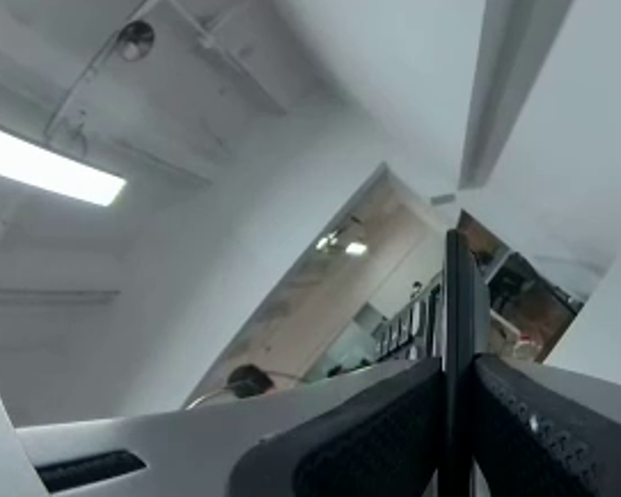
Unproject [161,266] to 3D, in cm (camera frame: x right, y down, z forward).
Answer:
(-127.8, 17.3, 314.2)

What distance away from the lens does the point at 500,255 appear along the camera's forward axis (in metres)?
3.417

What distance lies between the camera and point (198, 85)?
2.250 m

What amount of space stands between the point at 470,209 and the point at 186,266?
2.334 meters

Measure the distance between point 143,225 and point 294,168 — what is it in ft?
4.770

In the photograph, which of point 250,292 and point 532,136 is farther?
point 250,292

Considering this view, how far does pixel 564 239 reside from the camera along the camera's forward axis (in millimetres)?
1767

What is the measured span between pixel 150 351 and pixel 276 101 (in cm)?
233.9

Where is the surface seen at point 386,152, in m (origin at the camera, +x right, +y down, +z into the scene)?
(0.554, -0.738, 2.563)

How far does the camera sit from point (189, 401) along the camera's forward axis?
302.2cm

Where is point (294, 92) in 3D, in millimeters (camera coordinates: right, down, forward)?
(-187, -1249, 2743)

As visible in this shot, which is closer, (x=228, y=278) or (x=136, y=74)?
(x=136, y=74)

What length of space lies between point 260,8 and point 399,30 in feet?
4.352

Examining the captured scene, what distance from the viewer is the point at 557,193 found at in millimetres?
1325

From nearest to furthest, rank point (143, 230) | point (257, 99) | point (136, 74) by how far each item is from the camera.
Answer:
point (136, 74) → point (257, 99) → point (143, 230)

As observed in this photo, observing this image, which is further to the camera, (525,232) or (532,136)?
(525,232)

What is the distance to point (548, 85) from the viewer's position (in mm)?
773

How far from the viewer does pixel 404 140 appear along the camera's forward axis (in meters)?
2.292

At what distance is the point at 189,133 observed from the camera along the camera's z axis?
2.548 m

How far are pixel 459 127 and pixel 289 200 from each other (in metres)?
1.714

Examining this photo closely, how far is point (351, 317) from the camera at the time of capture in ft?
18.437

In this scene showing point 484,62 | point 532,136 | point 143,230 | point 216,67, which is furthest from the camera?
point 143,230

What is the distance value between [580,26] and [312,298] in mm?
5515
